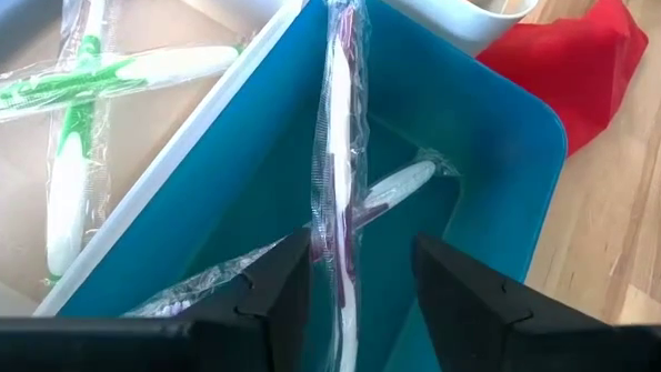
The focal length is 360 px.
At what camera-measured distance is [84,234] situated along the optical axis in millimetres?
153

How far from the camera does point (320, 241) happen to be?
0.14 m

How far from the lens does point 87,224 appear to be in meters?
0.15

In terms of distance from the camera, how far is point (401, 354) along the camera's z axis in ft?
0.56

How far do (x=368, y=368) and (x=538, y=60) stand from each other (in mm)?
205

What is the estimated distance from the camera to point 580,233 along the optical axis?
0.22 meters

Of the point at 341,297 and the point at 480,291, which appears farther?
the point at 341,297

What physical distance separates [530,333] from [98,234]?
4.43 inches

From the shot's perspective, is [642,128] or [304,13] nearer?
[304,13]

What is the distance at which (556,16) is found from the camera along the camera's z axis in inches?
10.85

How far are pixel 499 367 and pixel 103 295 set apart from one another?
0.367 ft

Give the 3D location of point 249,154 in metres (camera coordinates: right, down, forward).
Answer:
(-0.039, -0.015, 0.173)

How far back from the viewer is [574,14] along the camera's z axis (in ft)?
0.92

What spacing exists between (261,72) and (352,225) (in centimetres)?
6.9

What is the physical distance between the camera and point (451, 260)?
8.4 cm

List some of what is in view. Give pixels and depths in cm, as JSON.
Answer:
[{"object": "dark handle", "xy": [338, 153], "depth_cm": 14.0}, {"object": "white bin", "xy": [201, 131], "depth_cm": 12.2}, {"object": "teal bin", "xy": [496, 131], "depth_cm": 17.6}]

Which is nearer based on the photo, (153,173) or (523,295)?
(523,295)

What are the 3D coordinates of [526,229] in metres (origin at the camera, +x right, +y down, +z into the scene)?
(0.078, 0.017, 0.143)
